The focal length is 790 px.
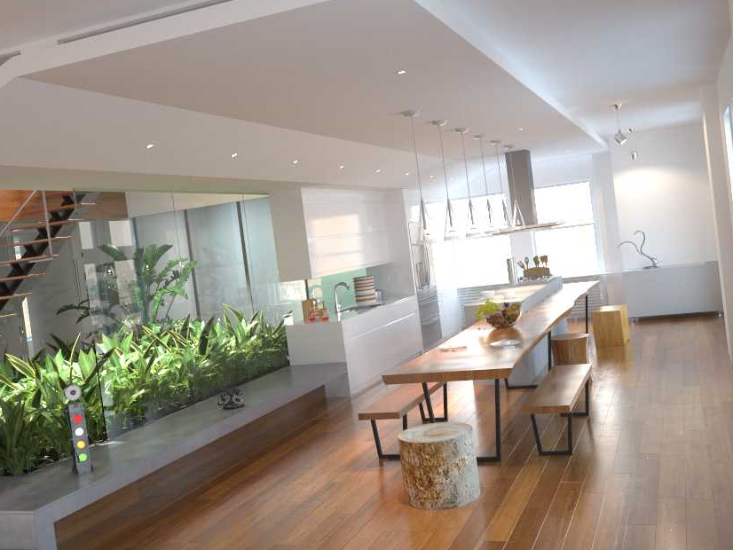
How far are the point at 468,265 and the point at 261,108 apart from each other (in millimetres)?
8530

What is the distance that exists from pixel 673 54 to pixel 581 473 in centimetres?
312

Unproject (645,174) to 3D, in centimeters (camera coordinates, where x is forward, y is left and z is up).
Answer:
(1136, -407, 147)

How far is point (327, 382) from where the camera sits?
8474 millimetres

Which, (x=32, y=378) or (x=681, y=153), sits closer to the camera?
(x=32, y=378)

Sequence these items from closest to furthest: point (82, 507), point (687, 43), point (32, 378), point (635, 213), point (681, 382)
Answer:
point (82, 507), point (687, 43), point (32, 378), point (681, 382), point (635, 213)

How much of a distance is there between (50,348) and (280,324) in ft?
8.41

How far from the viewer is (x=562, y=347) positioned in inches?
295

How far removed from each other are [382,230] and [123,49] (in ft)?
24.2

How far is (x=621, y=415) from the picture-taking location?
6188mm

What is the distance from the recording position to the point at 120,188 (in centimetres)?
630

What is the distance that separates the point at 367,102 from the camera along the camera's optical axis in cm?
520

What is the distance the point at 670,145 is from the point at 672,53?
19.4ft

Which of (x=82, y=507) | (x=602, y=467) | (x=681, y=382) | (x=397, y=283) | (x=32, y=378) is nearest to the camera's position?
(x=82, y=507)

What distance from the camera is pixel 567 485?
15.6 feet

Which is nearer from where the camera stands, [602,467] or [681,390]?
[602,467]

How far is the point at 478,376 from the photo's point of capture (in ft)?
16.6

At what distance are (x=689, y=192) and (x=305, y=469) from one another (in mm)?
7825

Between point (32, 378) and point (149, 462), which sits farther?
point (32, 378)

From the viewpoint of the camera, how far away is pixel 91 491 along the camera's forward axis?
4.78 metres

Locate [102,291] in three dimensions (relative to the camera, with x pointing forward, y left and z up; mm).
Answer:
(6030, 2002, -124)

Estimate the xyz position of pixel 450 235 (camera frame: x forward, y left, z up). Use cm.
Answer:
(644, -69, 32)

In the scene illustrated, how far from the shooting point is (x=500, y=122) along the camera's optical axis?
23.1 ft
